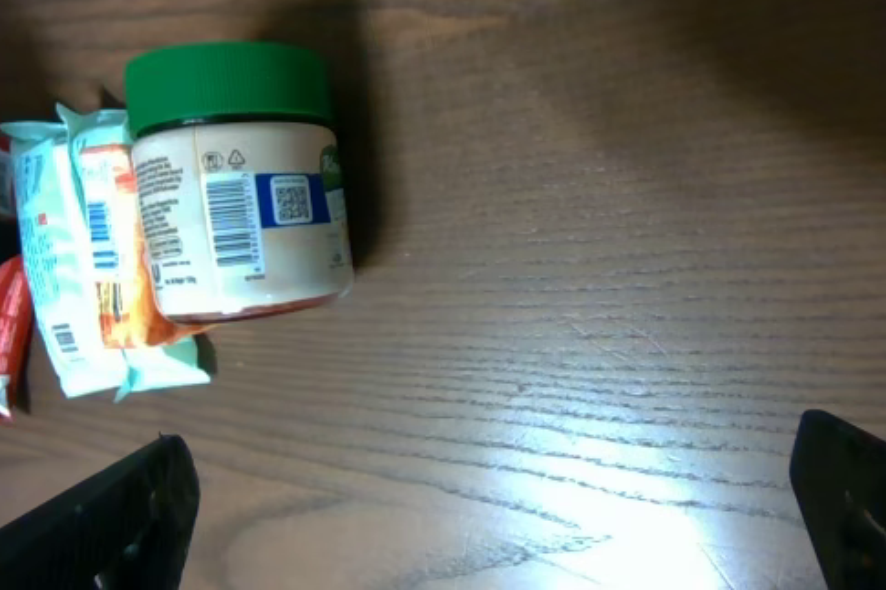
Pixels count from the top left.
You point straight at the jar after moving 2.9 inches left and 1.0 inches up.
Moving straight along its axis, the tool tip reaches the level of the jar after 4.1 inches.
Ignoring sideways offset, the red snack packet at [6, 316] is ahead of the fingertips along the gripper's axis by 7.3 inches.
The side offset from the fingertips to the red snack packet at [6, 316] works out to 9.5 inches left.
